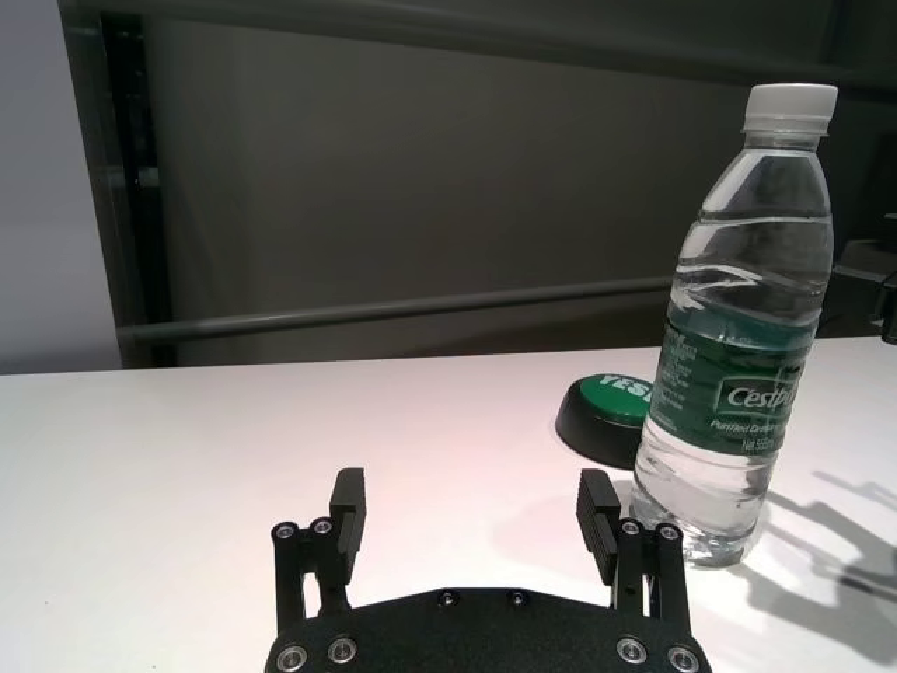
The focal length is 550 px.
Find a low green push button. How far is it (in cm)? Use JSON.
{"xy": [603, 414], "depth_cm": 36.3}
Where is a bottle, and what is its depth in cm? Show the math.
Location: (754, 258)
Opposite edges: (685, 550), (798, 84)
Span in the image = sqrt((798 - 685)**2 + (550 - 84)**2) = 480 px
True span ~ 21.9 cm
Depth = focal length * true span / span in the image = 550 * 21.9 / 480 = 25.1 cm
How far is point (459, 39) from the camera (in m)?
0.652
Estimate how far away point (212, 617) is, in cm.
24.1
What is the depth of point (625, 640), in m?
0.098
